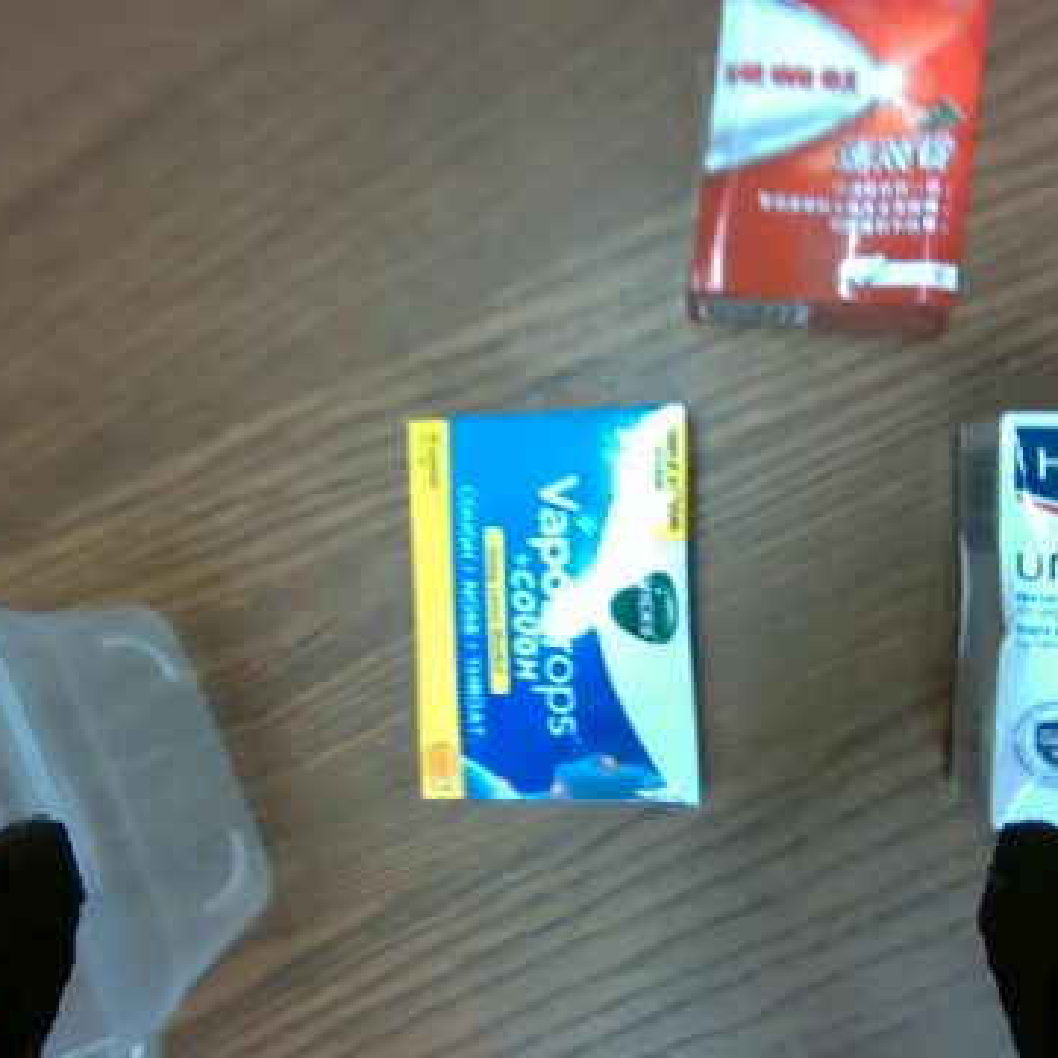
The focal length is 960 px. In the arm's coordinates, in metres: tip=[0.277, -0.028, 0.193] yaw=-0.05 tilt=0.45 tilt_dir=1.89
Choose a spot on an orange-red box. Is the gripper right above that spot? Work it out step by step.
Orange-red box: pixel (850, 74)
Going straight down, the gripper lands at: (625, 642)
Offset right in the image ~ 0.059 m
Offset up in the image ~ 0.153 m
Image right, in the arm's axes = (cos(yaw), sin(yaw)) = (cos(-0.05), sin(-0.05)) = (0.999, -0.050)
Image up, in the arm's axes = (-sin(yaw), cos(yaw)) = (0.050, 0.999)
Move = offset right * image right + offset up * image up = 0.059 * (0.999, -0.050) + 0.153 * (0.050, 0.999) = (0.067, 0.150) m
Target = tip + move = (0.277, -0.028) + (0.067, 0.150) = (0.344, 0.122) m
Length of the move = sqrt(0.067**2 + 0.150**2) = 0.164 m
Lined up (within 0.02 m)? 0.164 >= 0.02, so no
